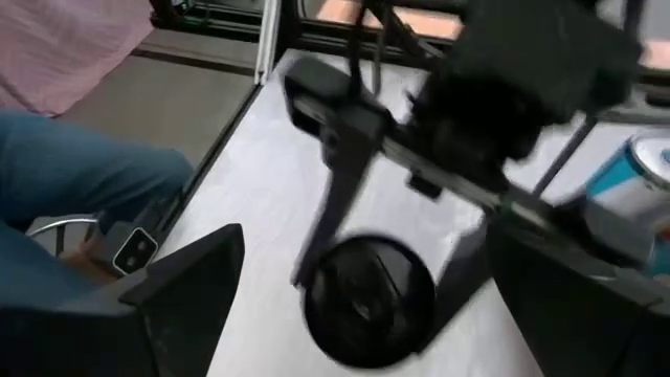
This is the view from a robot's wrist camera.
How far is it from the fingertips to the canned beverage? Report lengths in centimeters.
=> 21.6 centimetres
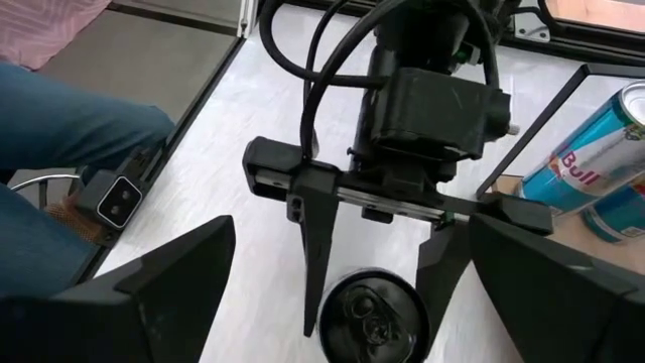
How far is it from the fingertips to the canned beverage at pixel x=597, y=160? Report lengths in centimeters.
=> 22.5 centimetres
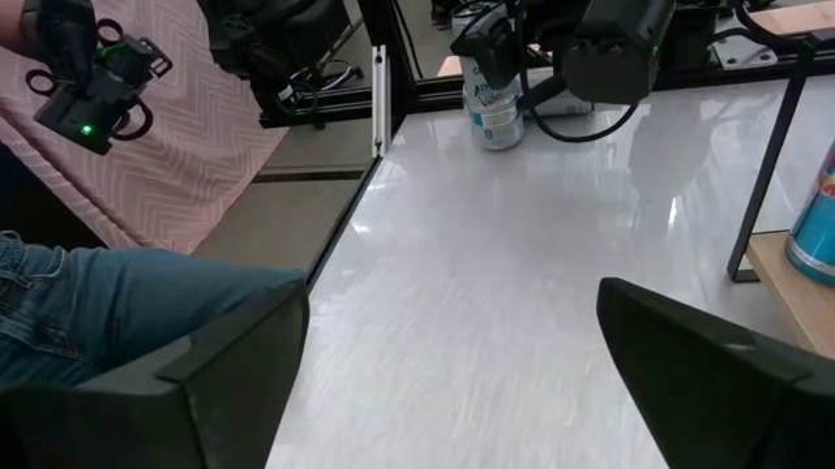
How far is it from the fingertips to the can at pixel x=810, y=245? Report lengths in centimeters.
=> 26.1 centimetres
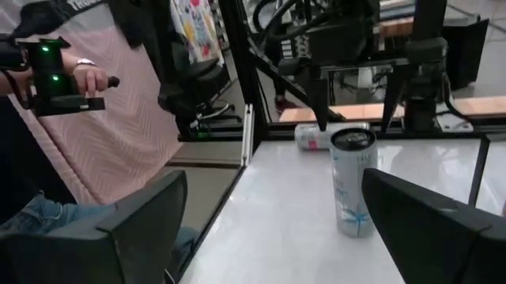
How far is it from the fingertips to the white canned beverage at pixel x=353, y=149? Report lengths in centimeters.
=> 22.5 centimetres
